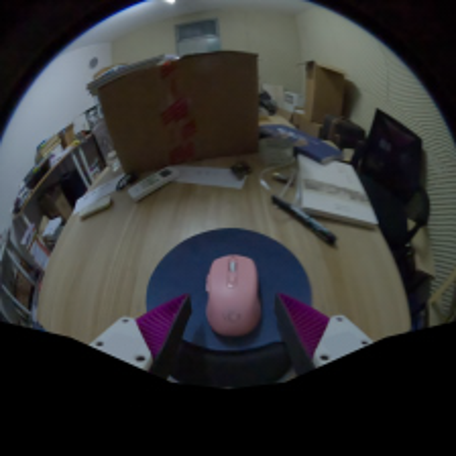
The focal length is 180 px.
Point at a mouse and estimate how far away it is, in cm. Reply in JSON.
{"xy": [233, 308], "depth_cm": 17.2}
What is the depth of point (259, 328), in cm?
18.7
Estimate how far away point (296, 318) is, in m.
0.107
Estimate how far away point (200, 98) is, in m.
0.344
